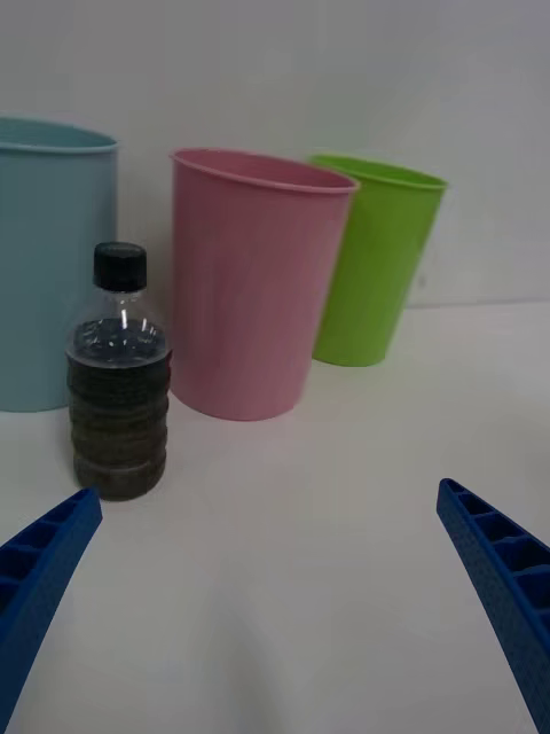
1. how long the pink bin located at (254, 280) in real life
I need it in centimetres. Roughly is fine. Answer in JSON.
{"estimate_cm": 27}
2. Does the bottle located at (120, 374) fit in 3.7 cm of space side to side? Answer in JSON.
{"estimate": false}
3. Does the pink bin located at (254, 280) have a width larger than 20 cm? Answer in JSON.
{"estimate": false}
